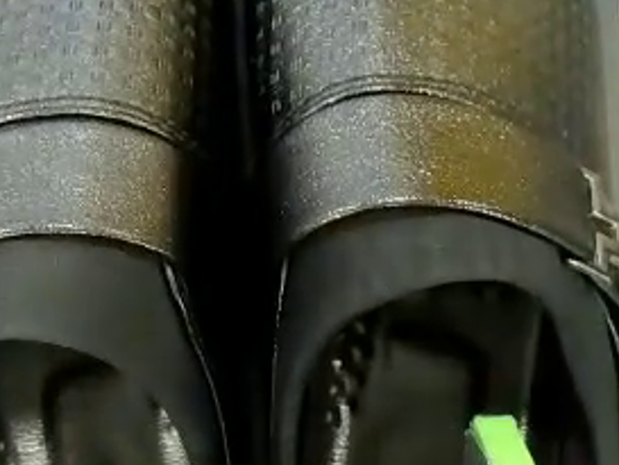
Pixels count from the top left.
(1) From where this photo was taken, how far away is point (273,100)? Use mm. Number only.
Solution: 145
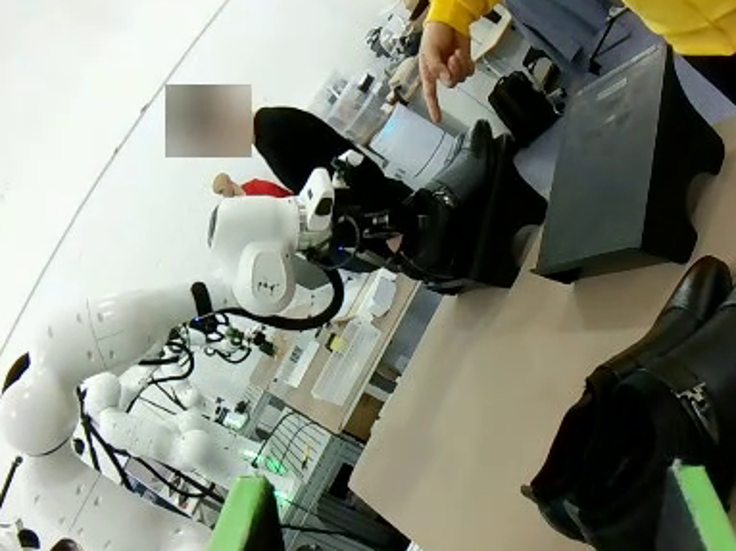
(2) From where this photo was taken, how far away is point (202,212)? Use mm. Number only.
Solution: 4935
